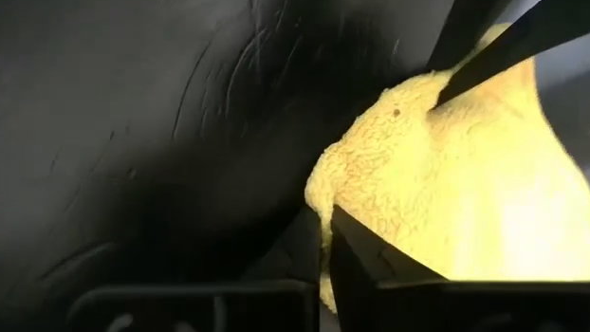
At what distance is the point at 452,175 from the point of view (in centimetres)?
13.5

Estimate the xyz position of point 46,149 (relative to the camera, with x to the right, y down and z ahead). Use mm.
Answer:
(-65, -4, 80)

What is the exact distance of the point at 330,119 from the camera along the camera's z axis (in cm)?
12.0

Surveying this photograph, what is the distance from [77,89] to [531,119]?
0.634ft

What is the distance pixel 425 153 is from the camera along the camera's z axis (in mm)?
129

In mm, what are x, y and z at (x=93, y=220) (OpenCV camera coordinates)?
(-55, 15, 83)

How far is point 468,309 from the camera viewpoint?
3.6cm

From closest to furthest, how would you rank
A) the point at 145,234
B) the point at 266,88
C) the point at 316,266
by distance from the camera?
the point at 316,266
the point at 145,234
the point at 266,88

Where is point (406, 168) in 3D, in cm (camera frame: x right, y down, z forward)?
(4.5, 0.1, 12.4)

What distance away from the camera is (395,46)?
0.138 metres

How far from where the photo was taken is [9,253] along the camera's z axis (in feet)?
0.245

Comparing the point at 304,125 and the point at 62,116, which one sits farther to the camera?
the point at 304,125

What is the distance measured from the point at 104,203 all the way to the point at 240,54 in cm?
6.3

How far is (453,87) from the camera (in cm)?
12.7

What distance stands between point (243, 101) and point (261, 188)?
30 millimetres

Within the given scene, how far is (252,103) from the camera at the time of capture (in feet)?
0.348

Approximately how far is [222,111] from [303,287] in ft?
0.254

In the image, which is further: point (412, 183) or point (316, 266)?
point (412, 183)

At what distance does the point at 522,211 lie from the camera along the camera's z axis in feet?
0.498

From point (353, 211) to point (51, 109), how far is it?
97 mm

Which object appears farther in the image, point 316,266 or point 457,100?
point 457,100

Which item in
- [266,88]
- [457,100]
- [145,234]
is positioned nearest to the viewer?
[145,234]

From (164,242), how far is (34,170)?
1.49 inches
